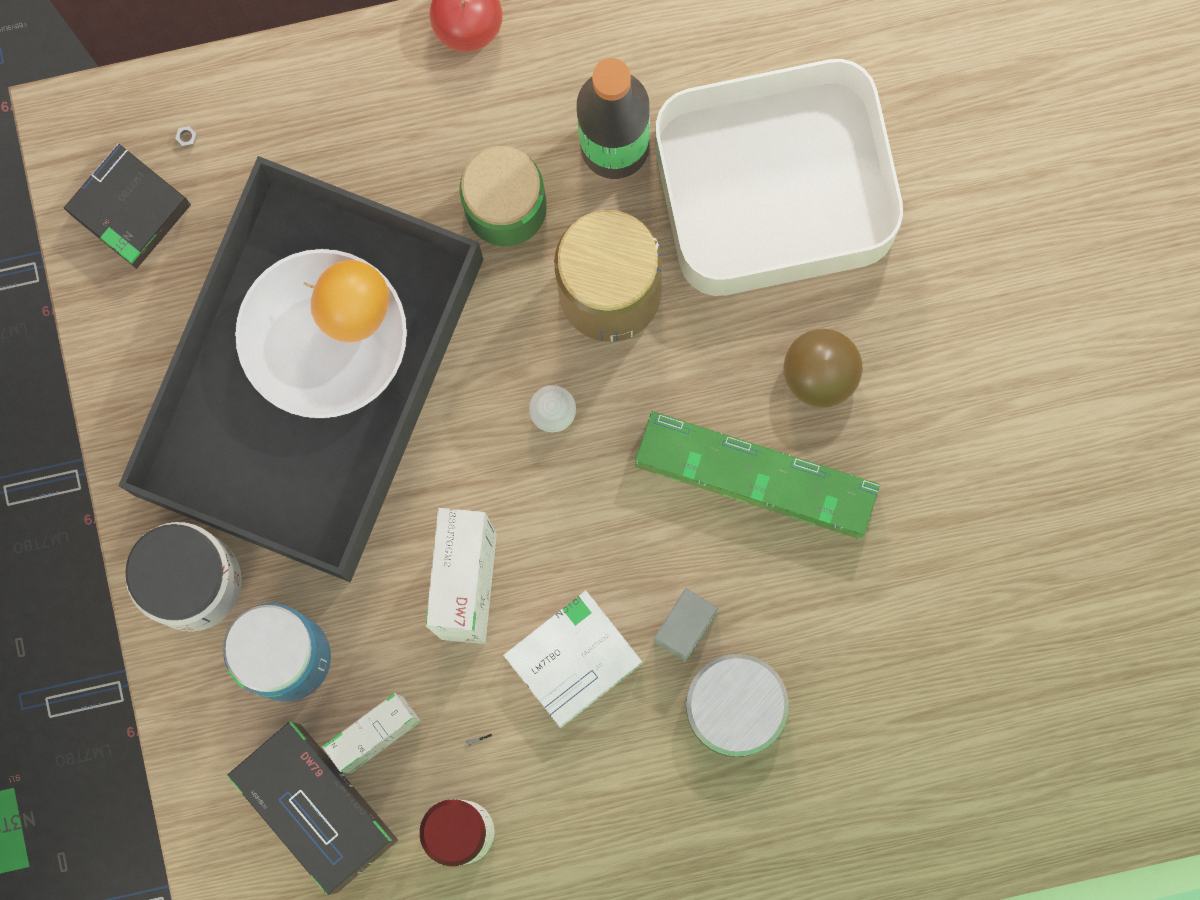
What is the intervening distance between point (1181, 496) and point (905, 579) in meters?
0.245

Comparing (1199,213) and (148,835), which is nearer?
(1199,213)

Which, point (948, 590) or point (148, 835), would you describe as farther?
point (148, 835)

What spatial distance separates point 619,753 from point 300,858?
11.16 inches

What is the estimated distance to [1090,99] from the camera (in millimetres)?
2482

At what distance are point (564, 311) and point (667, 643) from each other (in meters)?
0.296

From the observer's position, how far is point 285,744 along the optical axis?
234.3 centimetres

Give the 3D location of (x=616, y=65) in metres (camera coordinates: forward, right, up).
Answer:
(2.255, 0.013, 0.302)

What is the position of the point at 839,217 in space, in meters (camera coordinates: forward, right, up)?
(2.469, 0.206, 0.200)

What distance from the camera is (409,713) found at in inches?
92.09

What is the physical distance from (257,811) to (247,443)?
0.322 meters

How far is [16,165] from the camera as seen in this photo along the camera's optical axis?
3.269m

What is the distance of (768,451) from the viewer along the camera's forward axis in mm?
2407

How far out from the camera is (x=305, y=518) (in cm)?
244.3

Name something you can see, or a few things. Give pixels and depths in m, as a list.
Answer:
- bowl (306,353): 2.458 m
- can (737,705): 2.385 m

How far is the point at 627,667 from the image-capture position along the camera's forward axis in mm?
2399

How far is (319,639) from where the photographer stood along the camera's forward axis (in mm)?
2354
